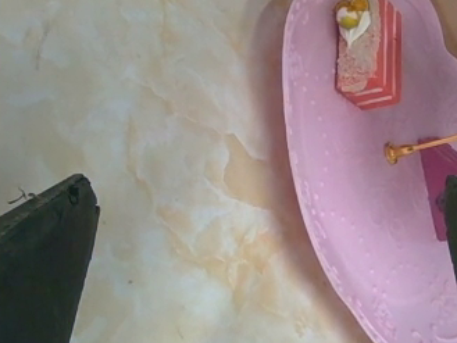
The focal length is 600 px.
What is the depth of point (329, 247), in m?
0.305
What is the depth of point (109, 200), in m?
0.224
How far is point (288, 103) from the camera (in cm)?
29.7
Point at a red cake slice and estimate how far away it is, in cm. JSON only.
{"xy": [368, 56], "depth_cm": 34.1}
